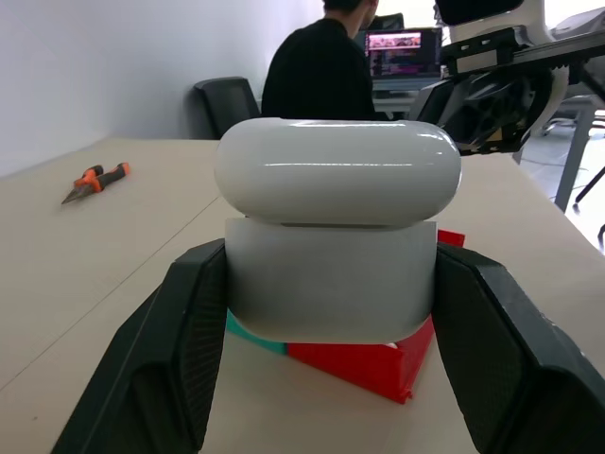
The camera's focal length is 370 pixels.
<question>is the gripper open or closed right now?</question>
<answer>it's partly open, with its fingers closed around a white object.</answer>
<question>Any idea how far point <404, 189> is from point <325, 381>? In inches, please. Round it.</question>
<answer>8 inches</answer>
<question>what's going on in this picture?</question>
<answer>a gripper with two black fingers is holding a glossy white rounded object over a light tabletop, with a red and green item behind it, orange and black pliers off to the left, and a person in black sitting near a screen in the background.</answer>
